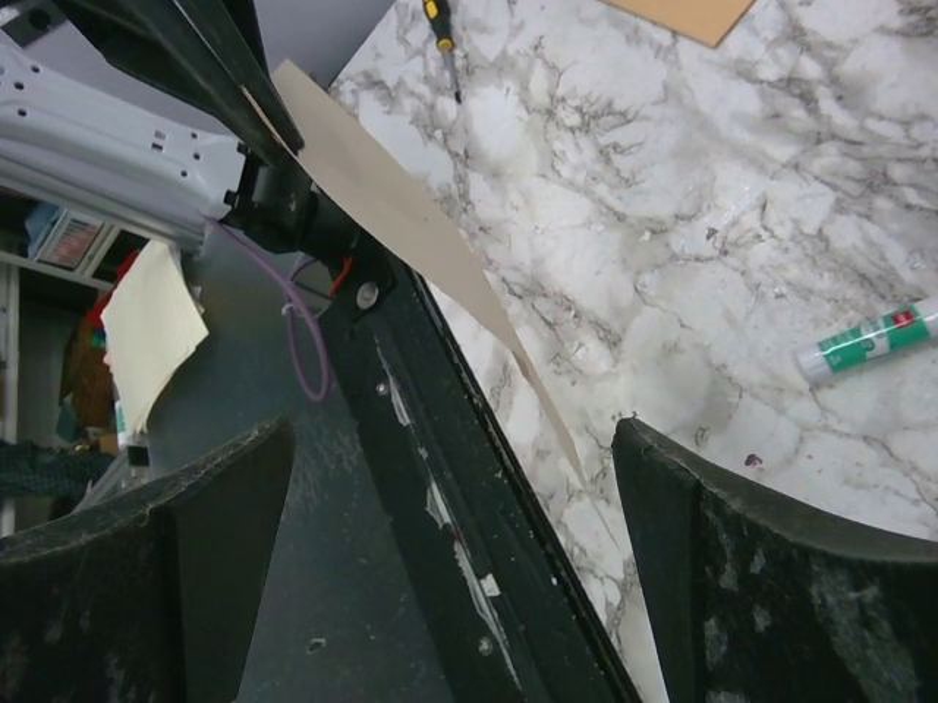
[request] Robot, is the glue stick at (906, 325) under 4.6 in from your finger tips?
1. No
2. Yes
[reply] 1
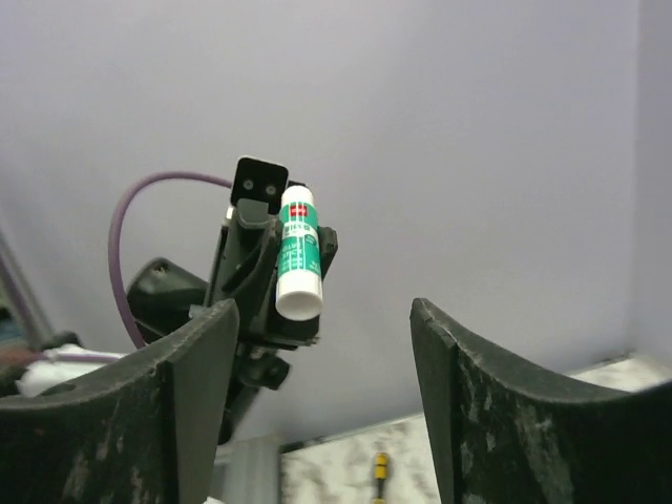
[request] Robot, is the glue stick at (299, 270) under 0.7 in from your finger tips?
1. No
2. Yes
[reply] 1
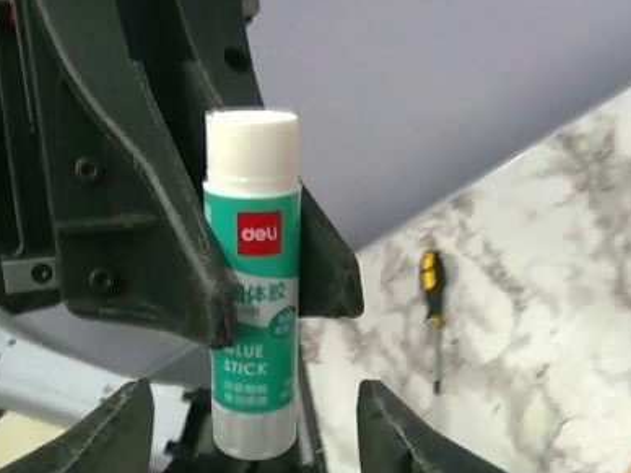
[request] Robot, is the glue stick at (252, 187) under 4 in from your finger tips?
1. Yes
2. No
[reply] 1
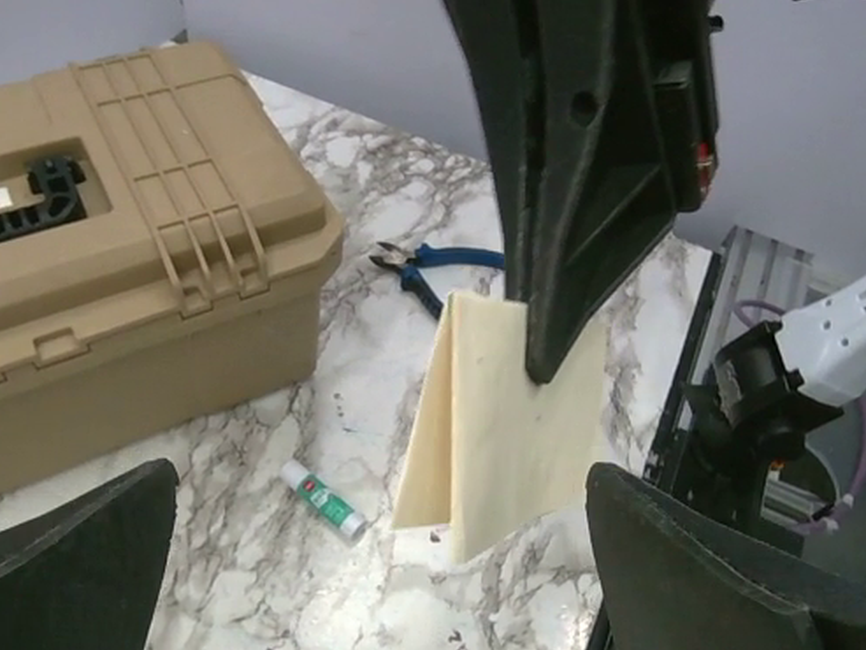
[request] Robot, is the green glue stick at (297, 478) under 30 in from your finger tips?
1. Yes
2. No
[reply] 1
